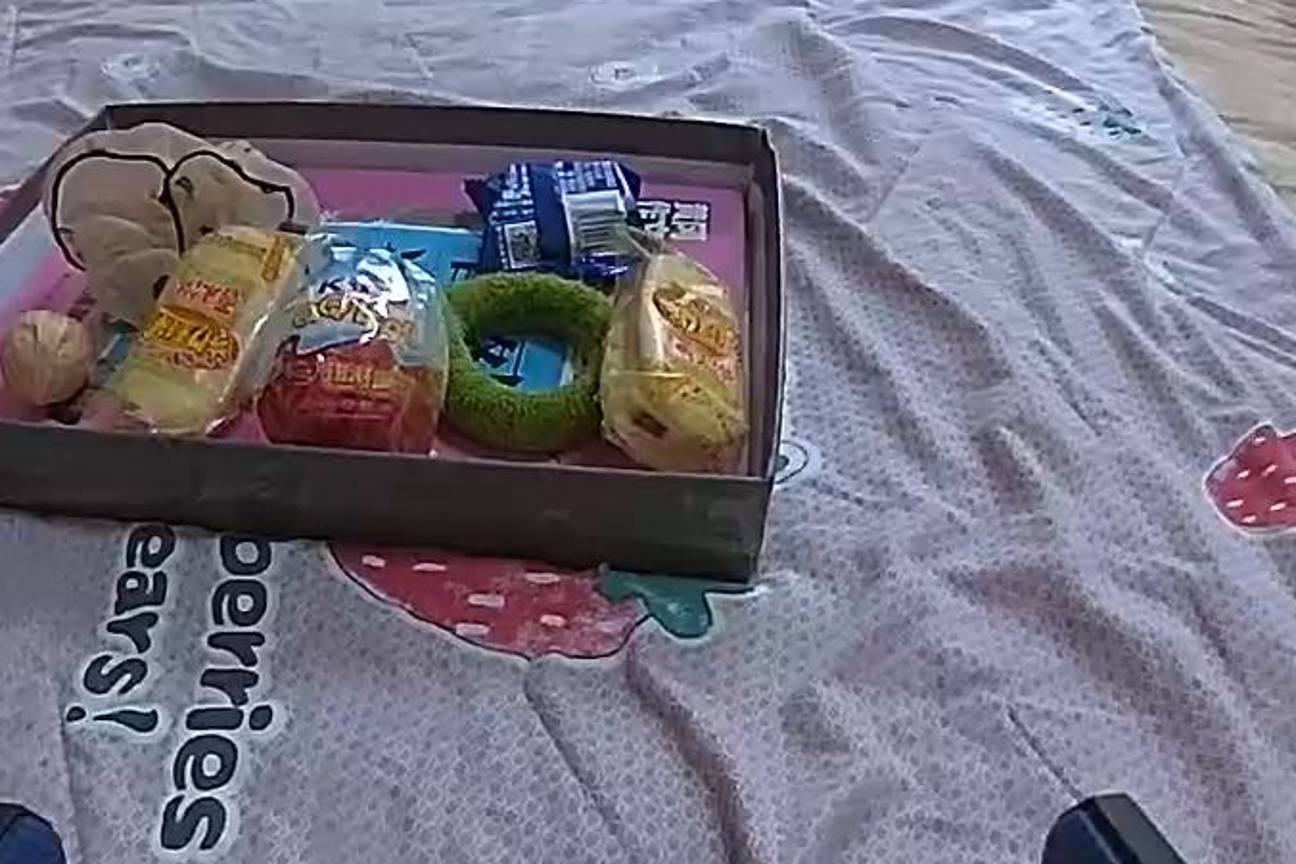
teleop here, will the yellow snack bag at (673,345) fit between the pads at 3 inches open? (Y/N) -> Y.
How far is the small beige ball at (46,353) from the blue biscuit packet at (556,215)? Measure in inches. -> 7.4 inches.
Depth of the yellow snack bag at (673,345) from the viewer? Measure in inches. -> 13.4 inches.
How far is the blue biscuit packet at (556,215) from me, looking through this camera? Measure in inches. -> 16.7 inches.
